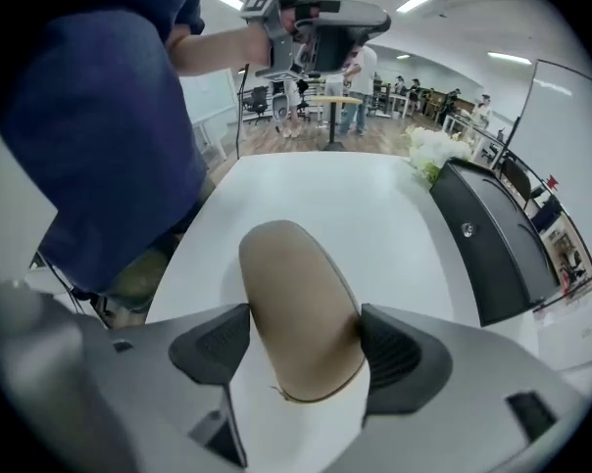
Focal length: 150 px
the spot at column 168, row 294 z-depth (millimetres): 157
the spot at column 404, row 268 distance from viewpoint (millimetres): 149
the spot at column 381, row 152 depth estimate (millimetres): 2062
